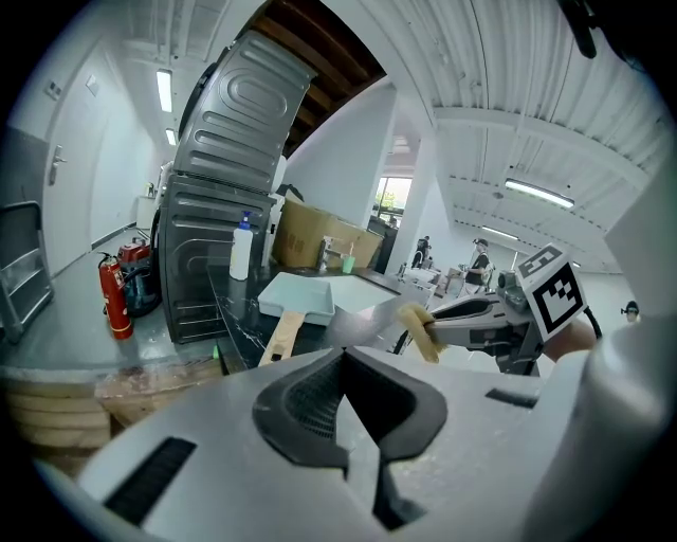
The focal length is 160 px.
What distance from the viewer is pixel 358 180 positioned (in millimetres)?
1390

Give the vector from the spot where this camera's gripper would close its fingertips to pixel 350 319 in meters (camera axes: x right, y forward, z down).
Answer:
(0.019, 0.288, 0.073)

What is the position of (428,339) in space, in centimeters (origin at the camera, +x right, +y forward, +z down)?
(11.5, 18.2, 9.0)

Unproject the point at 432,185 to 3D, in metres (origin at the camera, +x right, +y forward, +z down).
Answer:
(1.199, 1.780, -1.101)

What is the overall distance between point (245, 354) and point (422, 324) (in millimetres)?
257

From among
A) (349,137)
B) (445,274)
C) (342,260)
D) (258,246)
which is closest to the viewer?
(258,246)

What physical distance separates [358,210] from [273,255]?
2.750ft

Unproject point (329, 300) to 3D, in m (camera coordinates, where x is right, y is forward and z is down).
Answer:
(-0.028, 0.410, 0.079)

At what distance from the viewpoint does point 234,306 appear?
1.000 ft

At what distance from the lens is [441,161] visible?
233.5 centimetres

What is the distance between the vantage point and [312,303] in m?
0.429

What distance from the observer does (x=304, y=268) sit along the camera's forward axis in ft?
2.497

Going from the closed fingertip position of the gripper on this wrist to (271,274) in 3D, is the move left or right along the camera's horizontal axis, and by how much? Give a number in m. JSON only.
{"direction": "left", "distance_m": 0.256}

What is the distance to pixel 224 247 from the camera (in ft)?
2.258

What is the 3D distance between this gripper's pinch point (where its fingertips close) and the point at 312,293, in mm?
389

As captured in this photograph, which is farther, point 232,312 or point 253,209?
point 253,209

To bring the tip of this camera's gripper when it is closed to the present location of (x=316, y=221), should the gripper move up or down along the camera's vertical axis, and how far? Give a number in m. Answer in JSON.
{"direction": "up", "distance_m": 0.316}

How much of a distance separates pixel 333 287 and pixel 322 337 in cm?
32.8

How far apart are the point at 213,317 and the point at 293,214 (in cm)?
78.6

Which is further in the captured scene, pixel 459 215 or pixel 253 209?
pixel 459 215

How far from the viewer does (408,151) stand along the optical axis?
245.0cm

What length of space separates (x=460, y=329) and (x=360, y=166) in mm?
1615

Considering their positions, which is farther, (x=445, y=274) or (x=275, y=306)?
(x=445, y=274)

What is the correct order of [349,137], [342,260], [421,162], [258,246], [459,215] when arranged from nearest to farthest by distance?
[258,246] → [342,260] → [349,137] → [421,162] → [459,215]

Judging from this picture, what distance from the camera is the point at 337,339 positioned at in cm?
30.5

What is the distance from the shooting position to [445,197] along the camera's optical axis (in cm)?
344.7

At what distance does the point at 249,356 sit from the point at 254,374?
18.0cm
